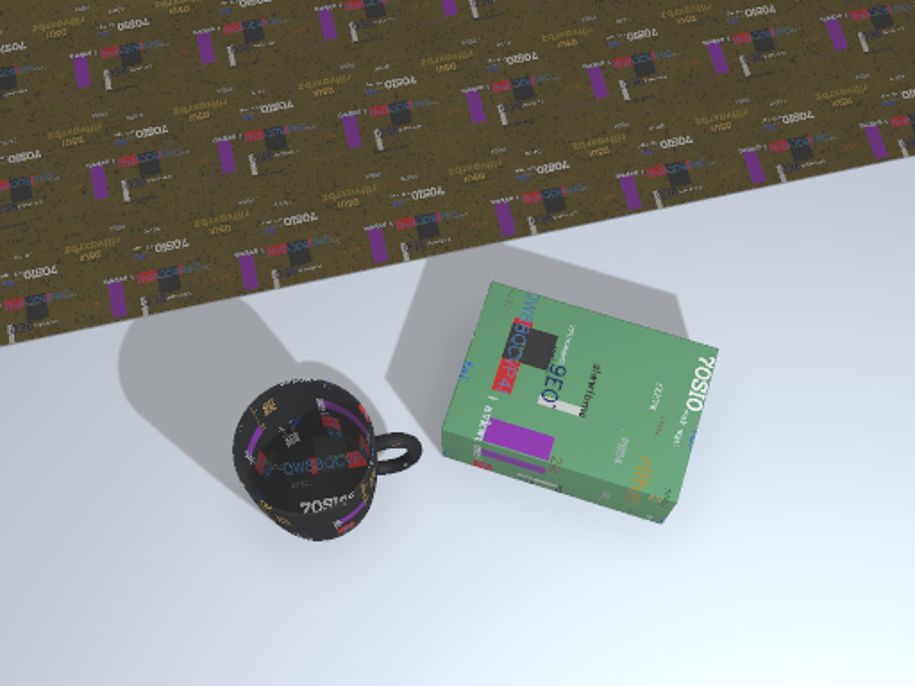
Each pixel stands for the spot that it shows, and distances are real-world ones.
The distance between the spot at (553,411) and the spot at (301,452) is 7 inches.
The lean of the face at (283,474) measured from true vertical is 89 degrees.
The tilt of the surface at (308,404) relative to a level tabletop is 87 degrees.
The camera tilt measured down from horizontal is 71 degrees.
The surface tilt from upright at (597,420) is 90 degrees.
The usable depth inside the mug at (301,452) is 4 inches.
